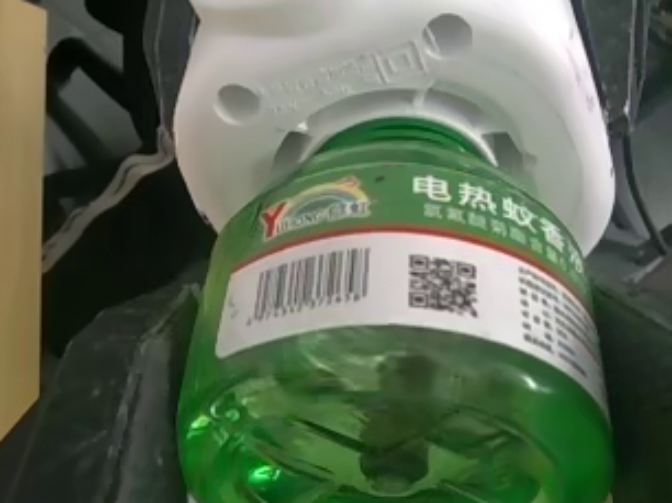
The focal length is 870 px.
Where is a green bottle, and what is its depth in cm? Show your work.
Pixel: (394, 407)
Edges: (192, 345), (596, 345)
Apparent size = 596 - 192 = 404 px
Actual size ≈ 3.7 cm
Distance = focal length · actual size / apparent size = 870 · 3.7 / 404 = 8.0 cm
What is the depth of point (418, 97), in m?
0.101
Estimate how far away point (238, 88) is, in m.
0.106
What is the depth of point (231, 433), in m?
0.078
